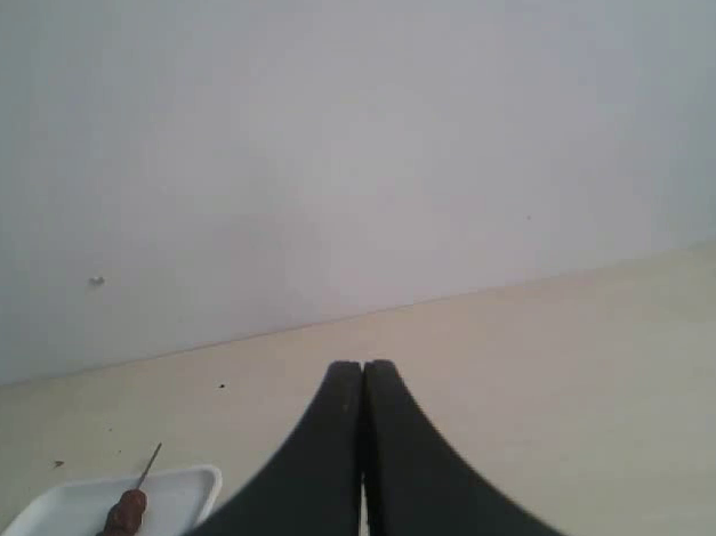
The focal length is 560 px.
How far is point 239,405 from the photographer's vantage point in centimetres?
58.3

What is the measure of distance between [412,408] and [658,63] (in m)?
0.592

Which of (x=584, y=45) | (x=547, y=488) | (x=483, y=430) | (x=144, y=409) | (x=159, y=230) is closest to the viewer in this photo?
(x=547, y=488)

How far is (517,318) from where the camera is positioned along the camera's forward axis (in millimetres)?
599

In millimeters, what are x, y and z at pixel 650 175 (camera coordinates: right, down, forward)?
(315, -100, 609)

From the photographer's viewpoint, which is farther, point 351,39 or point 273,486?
point 351,39

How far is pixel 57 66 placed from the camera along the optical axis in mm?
594

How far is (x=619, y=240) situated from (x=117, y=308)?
61.4 centimetres

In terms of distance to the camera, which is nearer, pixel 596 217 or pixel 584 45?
pixel 584 45

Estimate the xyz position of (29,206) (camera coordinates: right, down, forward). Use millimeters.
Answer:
(-388, -73, 668)

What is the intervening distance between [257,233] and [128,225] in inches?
6.08

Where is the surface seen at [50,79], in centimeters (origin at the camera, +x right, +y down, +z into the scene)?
(-32.9, -20.2, 60.0)

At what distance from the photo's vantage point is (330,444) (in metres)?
0.084

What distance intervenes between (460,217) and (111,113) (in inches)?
15.88

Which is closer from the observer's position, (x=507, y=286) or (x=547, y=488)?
(x=547, y=488)

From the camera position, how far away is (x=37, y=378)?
0.775 metres

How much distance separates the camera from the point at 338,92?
589 millimetres

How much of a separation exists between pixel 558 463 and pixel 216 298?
450 millimetres

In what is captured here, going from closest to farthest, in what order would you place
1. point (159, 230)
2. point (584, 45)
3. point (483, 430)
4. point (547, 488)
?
point (547, 488) → point (483, 430) → point (584, 45) → point (159, 230)

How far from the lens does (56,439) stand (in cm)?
61.6

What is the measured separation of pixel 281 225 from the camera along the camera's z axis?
2.163ft

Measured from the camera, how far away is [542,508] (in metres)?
0.376

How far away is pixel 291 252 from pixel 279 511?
0.612 meters
